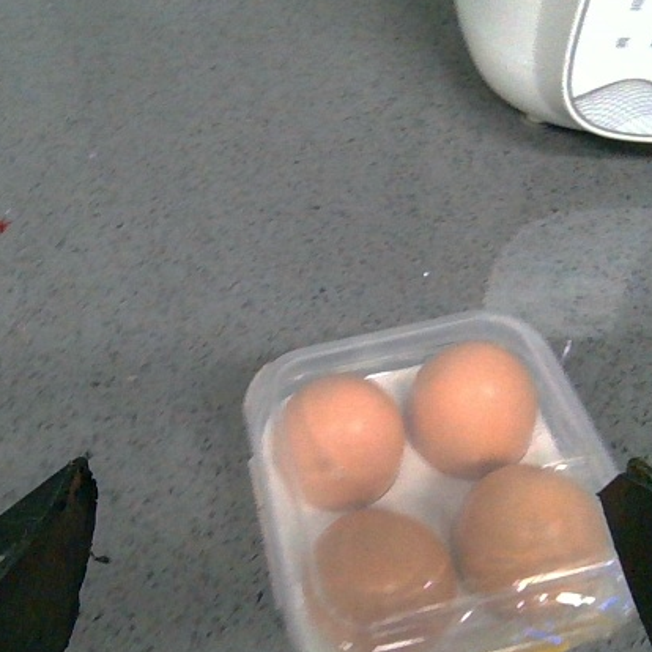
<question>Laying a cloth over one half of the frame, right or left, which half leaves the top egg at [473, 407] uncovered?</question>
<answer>left</answer>
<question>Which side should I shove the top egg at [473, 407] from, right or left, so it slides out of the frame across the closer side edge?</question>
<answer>left</answer>
